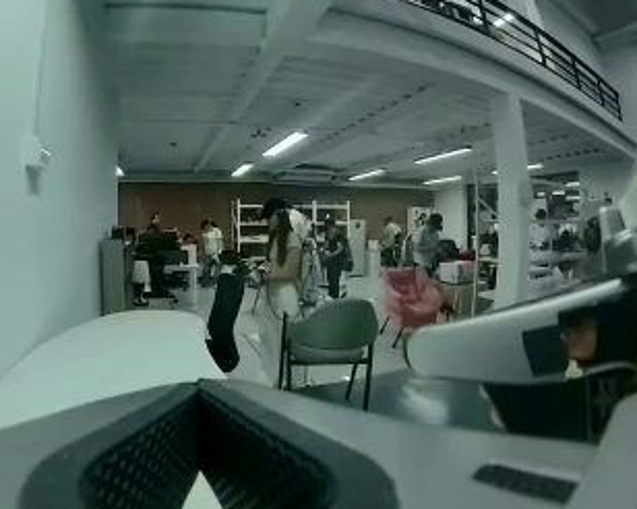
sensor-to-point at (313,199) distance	554 cm
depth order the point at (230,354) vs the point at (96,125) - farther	the point at (230,354)
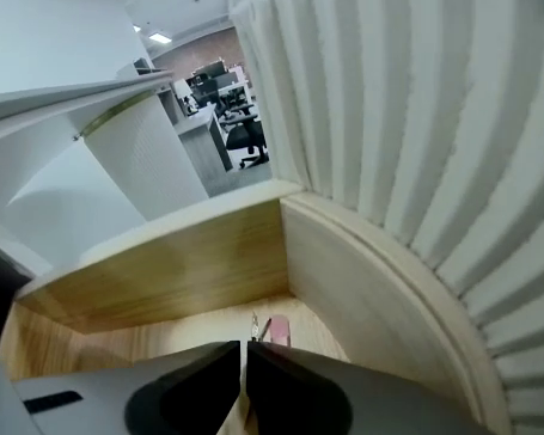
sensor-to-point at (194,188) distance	68 cm
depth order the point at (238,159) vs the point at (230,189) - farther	the point at (238,159)
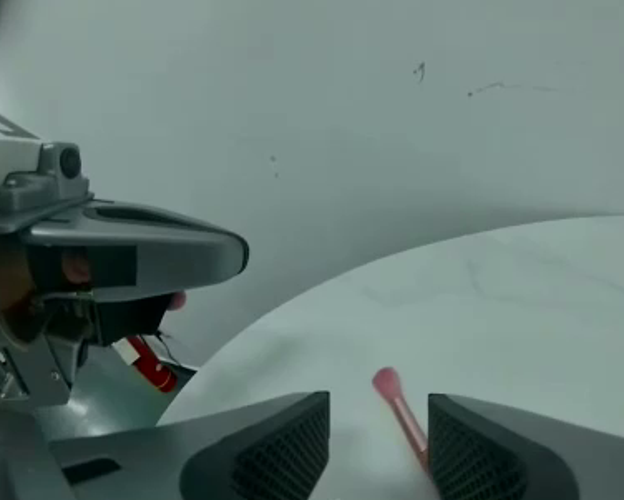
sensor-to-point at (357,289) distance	29 cm
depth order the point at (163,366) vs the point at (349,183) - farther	the point at (163,366)
